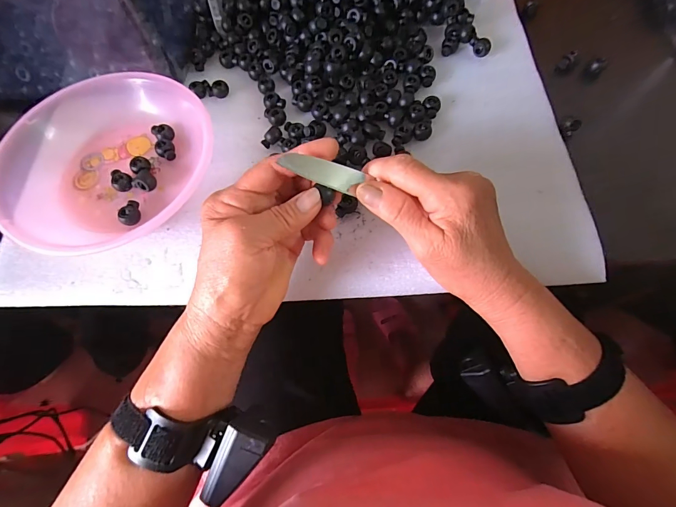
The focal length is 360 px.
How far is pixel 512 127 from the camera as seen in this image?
0.348 m

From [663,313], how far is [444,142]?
0.557 meters

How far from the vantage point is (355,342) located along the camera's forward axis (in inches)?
37.50

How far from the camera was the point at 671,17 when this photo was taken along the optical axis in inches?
15.33

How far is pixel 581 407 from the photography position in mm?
251

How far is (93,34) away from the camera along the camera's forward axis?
375 mm

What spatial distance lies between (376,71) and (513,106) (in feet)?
0.470

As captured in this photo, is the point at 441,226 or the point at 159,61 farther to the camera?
the point at 159,61

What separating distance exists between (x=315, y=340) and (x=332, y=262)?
0.196m

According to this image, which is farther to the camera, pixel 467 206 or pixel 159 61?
pixel 159 61

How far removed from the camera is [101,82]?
34.8 cm

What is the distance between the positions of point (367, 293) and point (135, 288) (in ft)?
0.653

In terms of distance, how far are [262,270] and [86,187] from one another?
0.230m

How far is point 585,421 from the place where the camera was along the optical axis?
0.253 meters

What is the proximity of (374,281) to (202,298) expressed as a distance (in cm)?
13.7

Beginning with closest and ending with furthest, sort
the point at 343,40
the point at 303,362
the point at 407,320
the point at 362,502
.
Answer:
the point at 362,502 → the point at 343,40 → the point at 303,362 → the point at 407,320

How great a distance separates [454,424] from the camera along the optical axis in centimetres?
41.6

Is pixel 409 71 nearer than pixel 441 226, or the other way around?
pixel 441 226

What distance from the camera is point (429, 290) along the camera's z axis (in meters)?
0.296

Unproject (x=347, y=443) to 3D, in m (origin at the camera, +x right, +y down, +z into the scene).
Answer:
(0.009, 0.180, 0.337)

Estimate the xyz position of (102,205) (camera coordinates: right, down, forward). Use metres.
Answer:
(-0.218, -0.044, 0.329)

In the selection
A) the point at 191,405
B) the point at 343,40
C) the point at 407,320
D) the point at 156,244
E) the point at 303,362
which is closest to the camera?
the point at 191,405

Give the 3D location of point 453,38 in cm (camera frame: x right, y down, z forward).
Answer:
(12.3, -22.9, 37.8)
